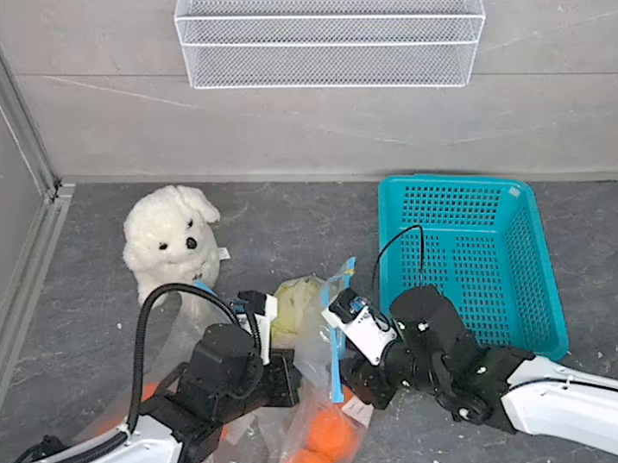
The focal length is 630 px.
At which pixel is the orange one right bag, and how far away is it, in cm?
(328, 435), 83.9 cm
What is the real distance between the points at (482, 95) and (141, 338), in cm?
74.6
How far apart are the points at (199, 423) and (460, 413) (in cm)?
26.5
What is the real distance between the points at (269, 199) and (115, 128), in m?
0.317
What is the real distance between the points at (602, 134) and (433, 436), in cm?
67.2
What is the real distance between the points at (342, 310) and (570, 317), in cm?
49.0
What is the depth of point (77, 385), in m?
0.966
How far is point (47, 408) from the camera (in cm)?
93.9
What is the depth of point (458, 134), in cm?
119.2
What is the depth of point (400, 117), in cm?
115.1
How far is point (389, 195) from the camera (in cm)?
107.9
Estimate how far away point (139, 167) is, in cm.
125.4
